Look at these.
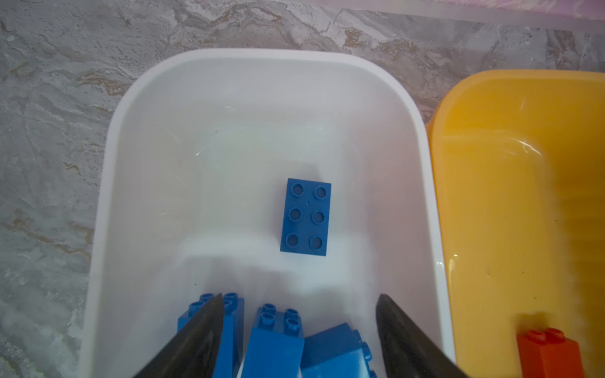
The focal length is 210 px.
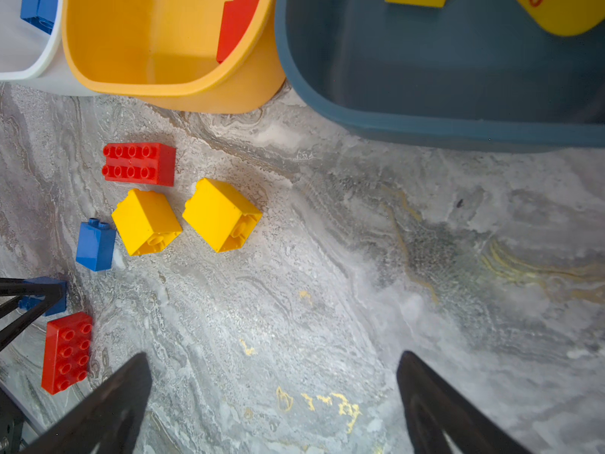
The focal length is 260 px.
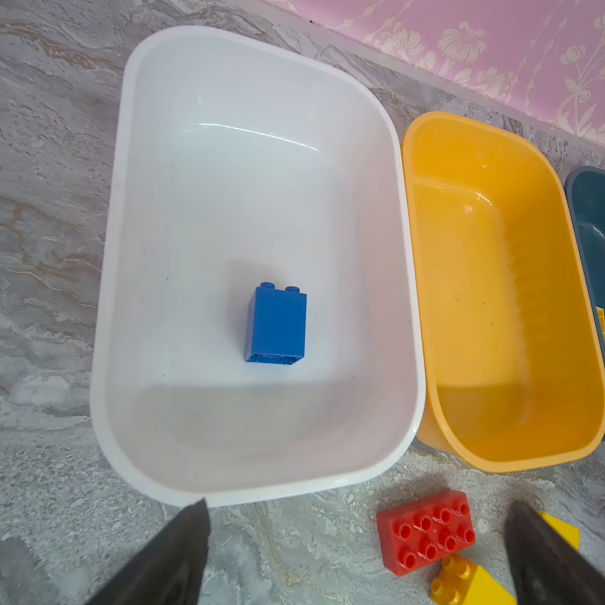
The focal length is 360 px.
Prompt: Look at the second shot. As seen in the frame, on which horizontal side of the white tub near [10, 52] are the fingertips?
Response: right

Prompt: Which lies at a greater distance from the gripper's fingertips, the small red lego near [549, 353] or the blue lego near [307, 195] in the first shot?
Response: small red lego

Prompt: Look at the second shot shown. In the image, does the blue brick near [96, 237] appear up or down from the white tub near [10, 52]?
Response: down

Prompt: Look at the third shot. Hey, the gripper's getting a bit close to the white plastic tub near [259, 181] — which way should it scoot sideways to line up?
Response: left

